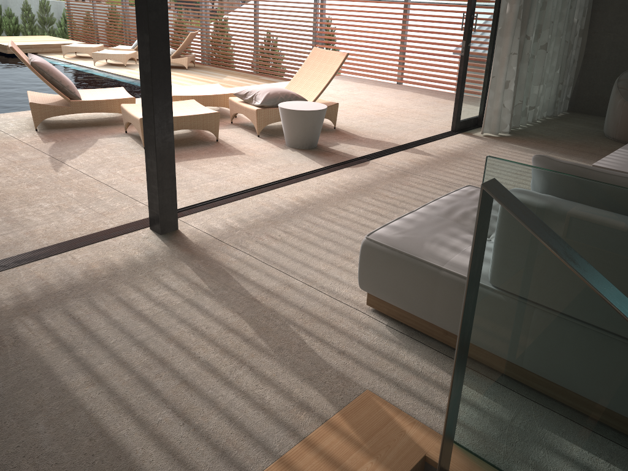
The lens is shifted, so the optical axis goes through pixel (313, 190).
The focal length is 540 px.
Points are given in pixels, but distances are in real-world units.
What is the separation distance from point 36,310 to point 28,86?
27.3ft

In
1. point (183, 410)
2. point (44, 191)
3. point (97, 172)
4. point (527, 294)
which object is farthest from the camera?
point (97, 172)

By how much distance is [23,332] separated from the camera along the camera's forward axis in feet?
7.43

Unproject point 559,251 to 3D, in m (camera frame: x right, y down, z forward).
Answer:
(0.54, 0.13, 1.19)

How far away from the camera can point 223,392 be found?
198cm

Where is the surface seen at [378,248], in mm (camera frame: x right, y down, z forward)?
(283, 254, 2372)

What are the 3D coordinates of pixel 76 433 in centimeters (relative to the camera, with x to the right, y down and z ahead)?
(-77, 79, 176)

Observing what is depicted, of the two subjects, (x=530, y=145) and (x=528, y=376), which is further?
(x=530, y=145)

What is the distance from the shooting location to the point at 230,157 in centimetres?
484

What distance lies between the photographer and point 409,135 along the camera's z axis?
5.91m

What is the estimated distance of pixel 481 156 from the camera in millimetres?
5157

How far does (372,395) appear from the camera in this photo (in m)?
1.99

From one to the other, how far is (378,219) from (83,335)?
6.46 feet

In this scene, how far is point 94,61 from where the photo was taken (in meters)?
12.3

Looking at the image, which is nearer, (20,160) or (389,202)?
(389,202)

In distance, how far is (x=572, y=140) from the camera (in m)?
5.93

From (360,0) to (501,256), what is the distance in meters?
8.85

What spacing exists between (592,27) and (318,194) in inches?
209

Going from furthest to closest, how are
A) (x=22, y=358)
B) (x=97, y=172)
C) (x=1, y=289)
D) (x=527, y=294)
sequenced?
(x=97, y=172), (x=1, y=289), (x=22, y=358), (x=527, y=294)

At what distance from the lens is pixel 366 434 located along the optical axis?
5.95 ft

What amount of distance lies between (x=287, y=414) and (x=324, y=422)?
5.1 inches

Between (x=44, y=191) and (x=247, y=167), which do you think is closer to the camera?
(x=44, y=191)

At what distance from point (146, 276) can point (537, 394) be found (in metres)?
1.91
